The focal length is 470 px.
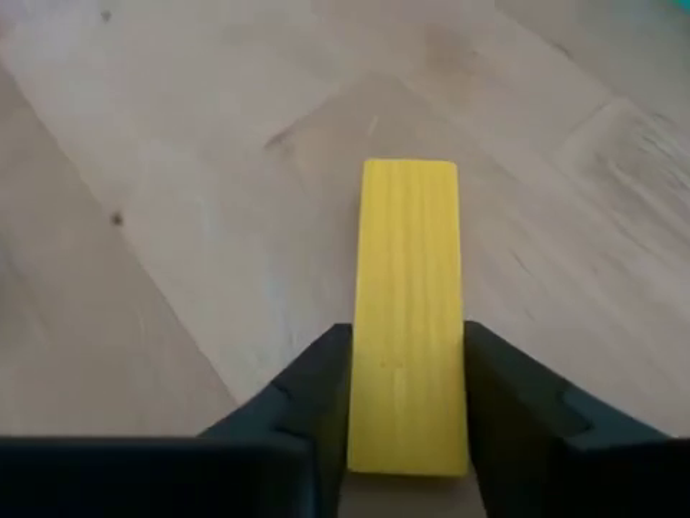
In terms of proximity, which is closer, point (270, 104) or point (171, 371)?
point (171, 371)

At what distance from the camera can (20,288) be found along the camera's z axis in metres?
0.10

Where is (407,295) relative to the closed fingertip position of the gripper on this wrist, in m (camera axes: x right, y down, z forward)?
(-0.002, -0.012, -0.014)

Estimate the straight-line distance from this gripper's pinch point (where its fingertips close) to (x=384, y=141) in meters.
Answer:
0.05

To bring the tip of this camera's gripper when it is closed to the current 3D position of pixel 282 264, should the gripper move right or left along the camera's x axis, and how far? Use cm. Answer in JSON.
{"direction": "left", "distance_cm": 2.7}

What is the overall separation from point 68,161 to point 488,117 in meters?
0.10

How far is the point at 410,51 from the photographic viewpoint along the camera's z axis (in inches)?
4.70

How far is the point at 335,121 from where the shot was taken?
0.11m

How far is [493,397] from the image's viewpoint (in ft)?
0.26

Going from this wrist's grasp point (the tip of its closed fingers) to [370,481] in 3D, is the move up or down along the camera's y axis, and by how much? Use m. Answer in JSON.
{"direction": "down", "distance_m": 0.024}

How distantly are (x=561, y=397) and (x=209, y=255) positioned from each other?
73 millimetres

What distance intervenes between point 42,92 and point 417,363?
0.373ft

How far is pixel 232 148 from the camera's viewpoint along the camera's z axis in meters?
0.11

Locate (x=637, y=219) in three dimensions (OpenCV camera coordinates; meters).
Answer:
(0.064, -0.009, 0.100)

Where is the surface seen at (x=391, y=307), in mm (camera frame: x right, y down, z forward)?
(9, 10, 94)

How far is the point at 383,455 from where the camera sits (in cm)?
8.4

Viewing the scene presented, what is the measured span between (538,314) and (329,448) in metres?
0.05

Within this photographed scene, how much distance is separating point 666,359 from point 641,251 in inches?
0.90

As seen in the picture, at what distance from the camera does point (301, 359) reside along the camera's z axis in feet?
0.28

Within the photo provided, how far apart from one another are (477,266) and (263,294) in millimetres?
45

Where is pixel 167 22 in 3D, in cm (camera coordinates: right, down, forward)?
(-4.7, -6.3, 12.7)

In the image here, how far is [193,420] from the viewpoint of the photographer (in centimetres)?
8.9

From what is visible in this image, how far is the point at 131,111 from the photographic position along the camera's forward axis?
0.382 ft

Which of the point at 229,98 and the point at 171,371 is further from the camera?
the point at 229,98
